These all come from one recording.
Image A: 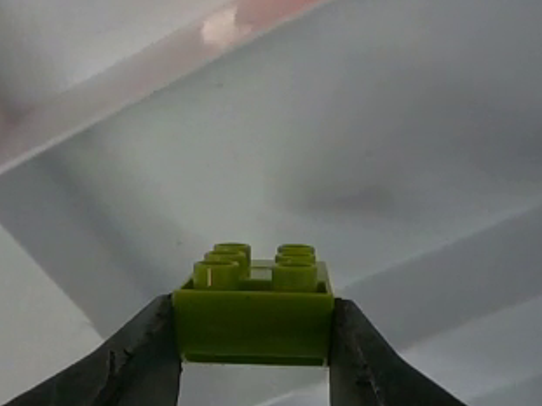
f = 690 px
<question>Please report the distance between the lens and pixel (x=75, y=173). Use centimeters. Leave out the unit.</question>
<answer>20.0</answer>
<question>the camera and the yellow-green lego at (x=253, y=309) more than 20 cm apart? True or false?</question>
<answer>false</answer>
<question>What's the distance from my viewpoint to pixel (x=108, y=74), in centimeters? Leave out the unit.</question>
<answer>18.0</answer>
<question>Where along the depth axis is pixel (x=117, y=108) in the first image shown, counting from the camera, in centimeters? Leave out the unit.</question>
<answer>16.3</answer>
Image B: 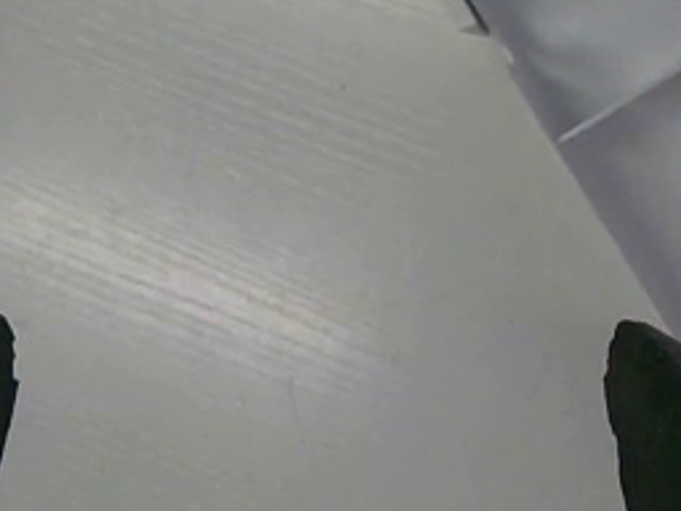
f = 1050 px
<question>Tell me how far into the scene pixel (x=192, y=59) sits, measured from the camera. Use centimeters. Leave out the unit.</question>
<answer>33.3</answer>
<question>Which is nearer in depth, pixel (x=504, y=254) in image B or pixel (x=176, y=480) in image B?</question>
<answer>pixel (x=504, y=254) in image B</answer>
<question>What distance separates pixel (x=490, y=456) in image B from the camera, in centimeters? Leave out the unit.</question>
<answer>32.4</answer>
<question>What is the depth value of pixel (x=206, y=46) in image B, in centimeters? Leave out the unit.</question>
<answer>33.1</answer>
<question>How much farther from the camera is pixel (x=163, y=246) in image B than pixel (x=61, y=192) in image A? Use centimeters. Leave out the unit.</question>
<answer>14.8</answer>
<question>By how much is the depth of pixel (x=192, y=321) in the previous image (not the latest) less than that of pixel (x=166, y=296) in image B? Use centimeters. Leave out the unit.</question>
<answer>21.1</answer>
